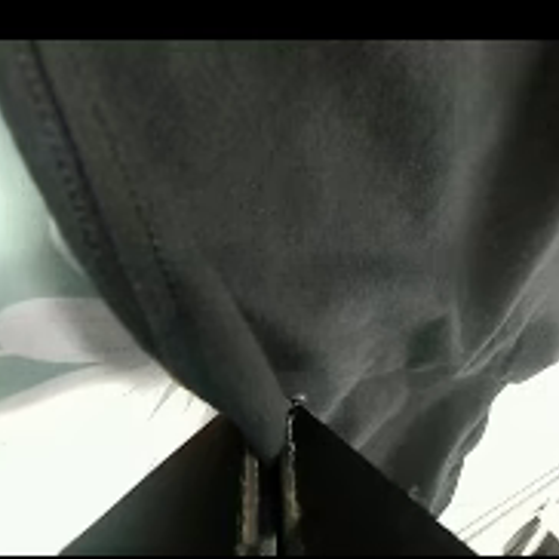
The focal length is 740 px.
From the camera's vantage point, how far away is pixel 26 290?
0.414 feet

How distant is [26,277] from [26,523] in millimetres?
65

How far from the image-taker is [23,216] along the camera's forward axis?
0.119 metres

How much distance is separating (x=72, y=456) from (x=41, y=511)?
0.015 m

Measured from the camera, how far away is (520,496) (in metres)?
0.509

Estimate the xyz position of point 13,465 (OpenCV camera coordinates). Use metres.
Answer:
(-0.054, 0.037, 0.147)

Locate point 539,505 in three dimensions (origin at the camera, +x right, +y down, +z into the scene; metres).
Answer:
(0.197, 0.171, 0.553)

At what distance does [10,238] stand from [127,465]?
0.075m

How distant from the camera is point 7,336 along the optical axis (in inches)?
5.09

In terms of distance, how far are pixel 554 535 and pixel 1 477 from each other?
521mm

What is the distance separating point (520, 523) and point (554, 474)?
4.5 cm

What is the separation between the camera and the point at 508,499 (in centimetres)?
49.4

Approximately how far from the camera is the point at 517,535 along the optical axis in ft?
1.831

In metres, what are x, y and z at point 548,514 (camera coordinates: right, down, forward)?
(0.209, 0.183, 0.567)

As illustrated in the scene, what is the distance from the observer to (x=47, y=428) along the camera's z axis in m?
0.148

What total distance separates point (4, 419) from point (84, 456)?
2.7 cm

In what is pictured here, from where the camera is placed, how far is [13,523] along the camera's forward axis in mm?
156

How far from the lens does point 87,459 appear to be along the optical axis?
0.162m
